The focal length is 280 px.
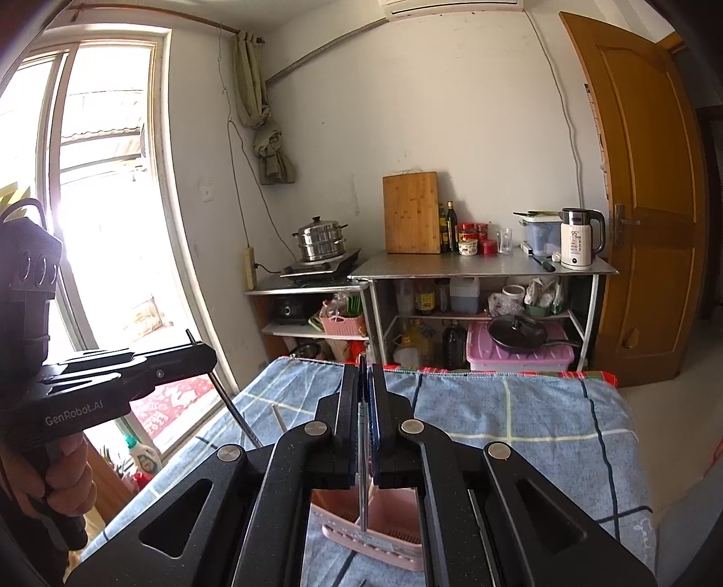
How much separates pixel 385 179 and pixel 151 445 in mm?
1849

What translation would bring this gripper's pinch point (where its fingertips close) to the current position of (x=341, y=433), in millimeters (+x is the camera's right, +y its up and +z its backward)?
(-7, -3, 52)

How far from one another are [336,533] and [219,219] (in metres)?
1.43

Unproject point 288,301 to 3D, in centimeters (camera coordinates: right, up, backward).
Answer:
(-40.0, 0.8, -154.7)

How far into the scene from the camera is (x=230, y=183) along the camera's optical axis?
4.285 ft

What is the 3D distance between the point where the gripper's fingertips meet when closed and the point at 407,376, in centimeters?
43.3

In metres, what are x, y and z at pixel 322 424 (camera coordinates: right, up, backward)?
(-0.011, -0.037, -0.079)

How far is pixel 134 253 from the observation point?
274.8 cm

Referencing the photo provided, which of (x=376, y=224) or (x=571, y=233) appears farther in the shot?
(x=376, y=224)

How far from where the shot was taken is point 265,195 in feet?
5.12

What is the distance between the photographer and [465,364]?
1.46 m

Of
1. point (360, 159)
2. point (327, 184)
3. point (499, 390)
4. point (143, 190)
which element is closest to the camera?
point (499, 390)

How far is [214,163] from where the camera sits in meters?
1.19

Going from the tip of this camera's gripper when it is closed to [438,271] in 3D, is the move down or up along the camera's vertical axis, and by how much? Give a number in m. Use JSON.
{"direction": "up", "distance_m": 0.168}

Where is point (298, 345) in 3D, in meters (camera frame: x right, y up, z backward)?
(-0.385, -0.267, -1.714)

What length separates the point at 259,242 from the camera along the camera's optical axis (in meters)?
1.54

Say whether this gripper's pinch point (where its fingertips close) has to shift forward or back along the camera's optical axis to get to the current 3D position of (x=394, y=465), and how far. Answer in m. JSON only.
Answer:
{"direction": "back", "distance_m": 0.061}

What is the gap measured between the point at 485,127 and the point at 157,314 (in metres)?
4.26

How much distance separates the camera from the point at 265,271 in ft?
5.22

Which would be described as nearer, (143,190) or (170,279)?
(170,279)

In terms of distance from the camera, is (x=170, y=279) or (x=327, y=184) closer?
(x=170, y=279)

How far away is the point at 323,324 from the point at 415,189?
84.7 cm

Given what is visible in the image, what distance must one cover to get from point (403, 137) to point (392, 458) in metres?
1.57

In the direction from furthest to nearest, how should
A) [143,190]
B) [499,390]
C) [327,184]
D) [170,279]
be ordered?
[143,190] → [327,184] → [170,279] → [499,390]

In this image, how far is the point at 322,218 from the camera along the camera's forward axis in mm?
1663

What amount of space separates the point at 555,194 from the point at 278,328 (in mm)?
1708

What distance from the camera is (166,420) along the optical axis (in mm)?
1361
